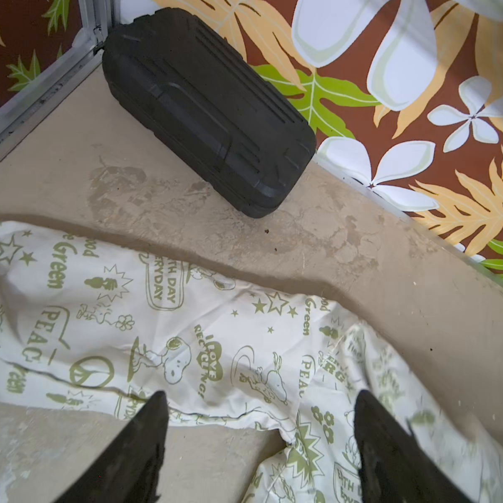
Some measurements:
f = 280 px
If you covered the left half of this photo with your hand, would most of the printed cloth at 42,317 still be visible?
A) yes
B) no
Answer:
B
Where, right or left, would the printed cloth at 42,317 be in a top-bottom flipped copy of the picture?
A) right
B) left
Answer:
B
